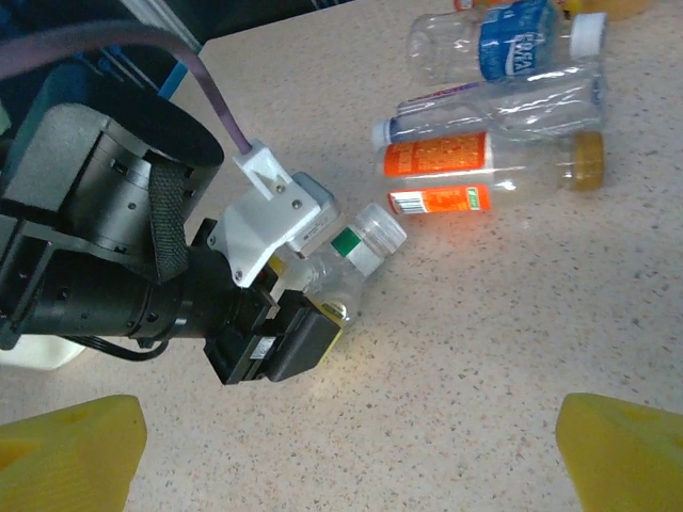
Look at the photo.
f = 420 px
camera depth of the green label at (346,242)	32cm
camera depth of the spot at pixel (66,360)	50cm
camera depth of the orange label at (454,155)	30cm
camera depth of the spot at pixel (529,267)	30cm
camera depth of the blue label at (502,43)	34cm
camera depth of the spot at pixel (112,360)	47cm
